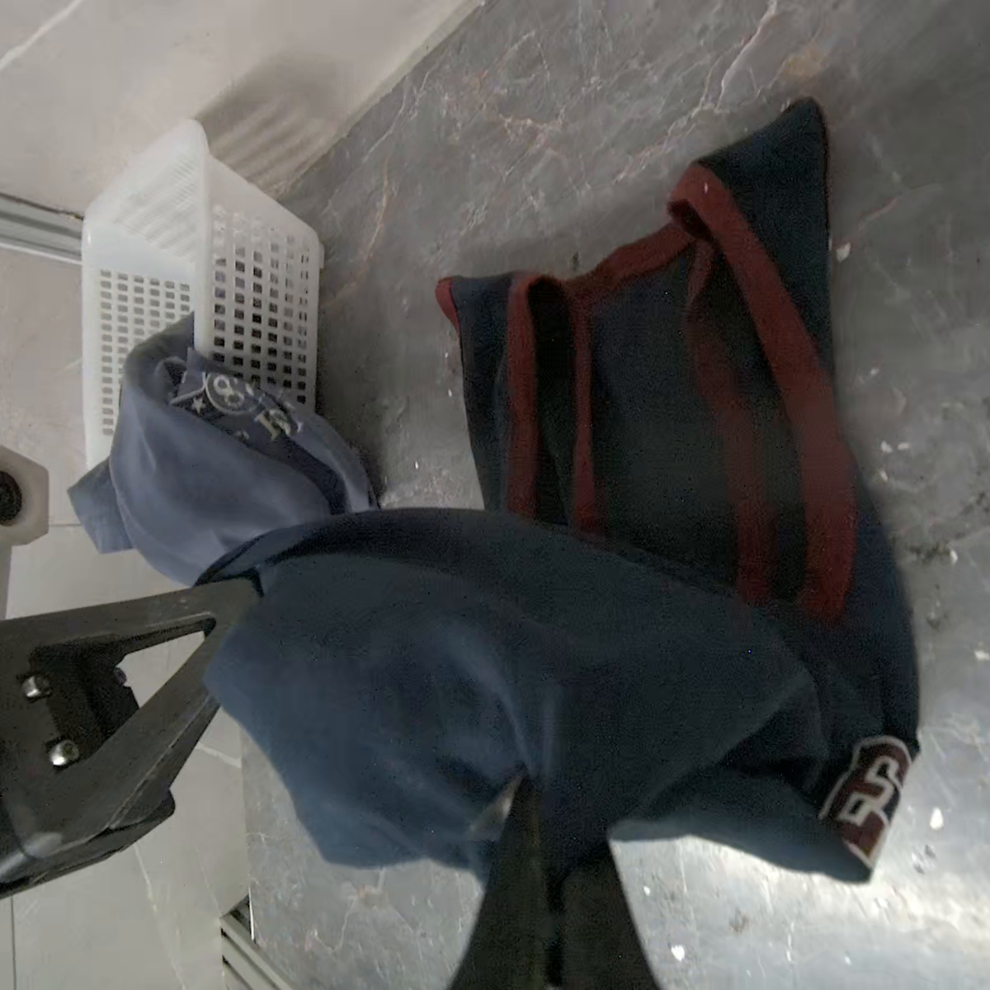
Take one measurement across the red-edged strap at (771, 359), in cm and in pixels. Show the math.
Physical size ≈ 16.7 cm
Endpoints: (712, 173), (846, 590)
Size in pixels = √((846 − 712)² + (590 − 173)²) = 438 px
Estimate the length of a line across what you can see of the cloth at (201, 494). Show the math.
Physical size ≈ 12.5 cm
Endpoints: (150, 563), (275, 399)
Size in pixels = √((275 − 150)² + (563 − 399)²) = 206 px
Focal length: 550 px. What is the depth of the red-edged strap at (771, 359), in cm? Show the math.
Depth = focal length × physical size ÷ size in pixels = 550 × 16.7 ÷ 438 = 21.0 cm
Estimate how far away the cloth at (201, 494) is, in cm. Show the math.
Depth = focal length × physical size ÷ size in pixels = 550 × 12.5 ÷ 206 = 33.4 cm
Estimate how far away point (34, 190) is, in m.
0.533
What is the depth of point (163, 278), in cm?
60.5
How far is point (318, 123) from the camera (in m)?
0.448
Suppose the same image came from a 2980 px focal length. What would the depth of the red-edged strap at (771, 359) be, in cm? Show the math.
Depth = focal length × physical size ÷ size in pixels = 2980 × 16.7 ÷ 438 = 113.6 cm
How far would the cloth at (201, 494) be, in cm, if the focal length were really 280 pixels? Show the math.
Depth = focal length × physical size ÷ size in pixels = 280 × 12.5 ÷ 206 = 17.0 cm
